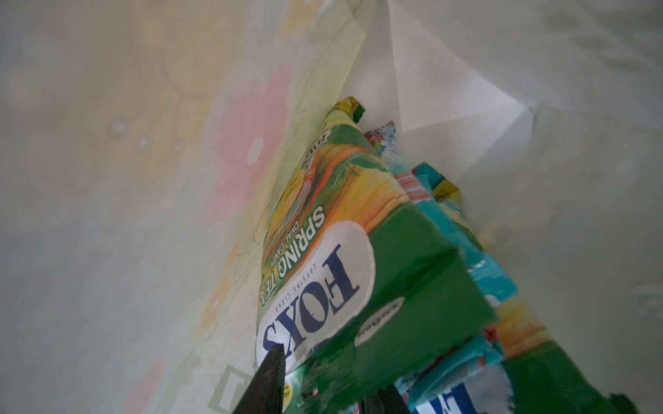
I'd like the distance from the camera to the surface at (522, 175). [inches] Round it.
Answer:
6 in
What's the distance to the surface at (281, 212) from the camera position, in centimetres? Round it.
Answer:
13 cm
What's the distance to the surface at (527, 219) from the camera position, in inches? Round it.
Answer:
5 in
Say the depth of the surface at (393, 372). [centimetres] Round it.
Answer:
6 cm
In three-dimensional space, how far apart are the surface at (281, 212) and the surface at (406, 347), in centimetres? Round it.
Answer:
9 cm
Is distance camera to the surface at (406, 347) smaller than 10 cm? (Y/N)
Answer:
Y
